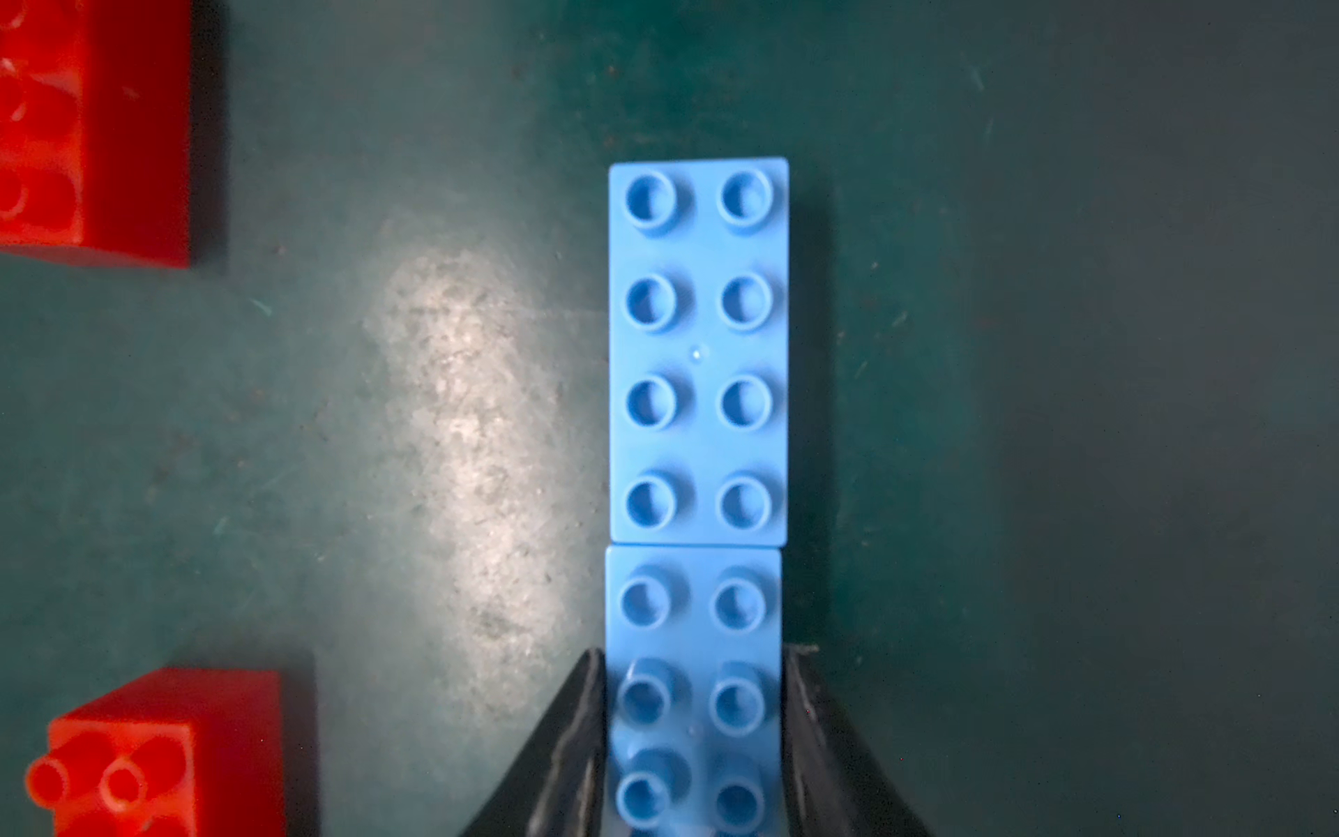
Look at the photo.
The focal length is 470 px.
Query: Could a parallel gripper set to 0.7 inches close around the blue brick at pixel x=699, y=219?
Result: nope
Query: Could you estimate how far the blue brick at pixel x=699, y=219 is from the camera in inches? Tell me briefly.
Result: The camera is 3.4 inches from the blue brick at pixel x=699, y=219.
